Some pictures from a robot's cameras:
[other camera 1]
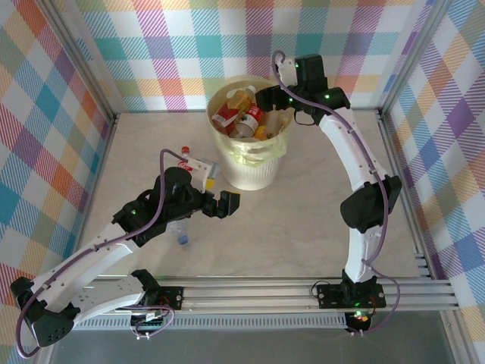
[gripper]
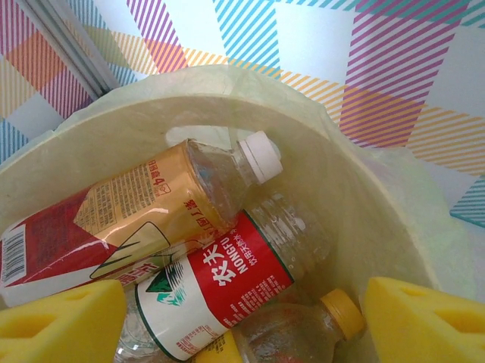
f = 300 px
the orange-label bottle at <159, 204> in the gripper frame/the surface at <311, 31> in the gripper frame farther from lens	surface at <311, 31> in the gripper frame
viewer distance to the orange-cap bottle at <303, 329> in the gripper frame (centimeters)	18
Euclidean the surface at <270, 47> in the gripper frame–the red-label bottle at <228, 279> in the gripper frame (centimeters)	30
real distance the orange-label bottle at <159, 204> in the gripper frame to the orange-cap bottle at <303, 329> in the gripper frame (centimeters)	12
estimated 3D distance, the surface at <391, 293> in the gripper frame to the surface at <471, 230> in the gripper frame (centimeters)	43
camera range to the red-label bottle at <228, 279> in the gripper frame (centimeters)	18
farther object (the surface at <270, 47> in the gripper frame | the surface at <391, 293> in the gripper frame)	surface at <270, 47> in the gripper frame
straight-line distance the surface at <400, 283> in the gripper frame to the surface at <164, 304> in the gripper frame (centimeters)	14
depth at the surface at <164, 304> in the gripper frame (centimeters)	18
